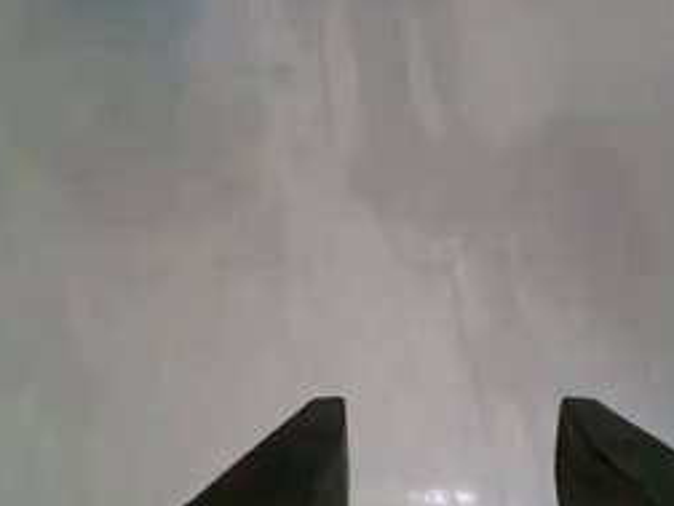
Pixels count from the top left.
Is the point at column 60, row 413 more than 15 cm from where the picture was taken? yep
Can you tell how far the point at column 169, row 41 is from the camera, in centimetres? 46.3
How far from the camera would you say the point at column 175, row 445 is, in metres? 0.356
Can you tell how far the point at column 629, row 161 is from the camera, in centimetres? 44.9
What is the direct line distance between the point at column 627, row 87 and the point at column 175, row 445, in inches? 12.2
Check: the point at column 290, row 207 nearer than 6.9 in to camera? nope
